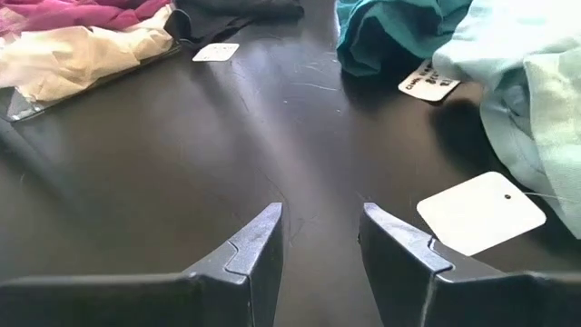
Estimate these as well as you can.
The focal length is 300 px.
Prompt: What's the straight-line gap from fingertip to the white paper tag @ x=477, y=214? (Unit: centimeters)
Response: 9.2 centimeters.

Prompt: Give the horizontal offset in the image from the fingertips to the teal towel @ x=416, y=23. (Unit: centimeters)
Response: 8.4 centimeters right.

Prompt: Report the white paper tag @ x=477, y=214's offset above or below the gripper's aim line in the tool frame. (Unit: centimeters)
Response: 2.1 centimeters down.

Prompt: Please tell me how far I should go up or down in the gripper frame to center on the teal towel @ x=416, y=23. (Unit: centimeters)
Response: 7.8 centimeters up.

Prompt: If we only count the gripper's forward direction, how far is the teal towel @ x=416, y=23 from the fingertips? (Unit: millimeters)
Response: 158 millimeters.

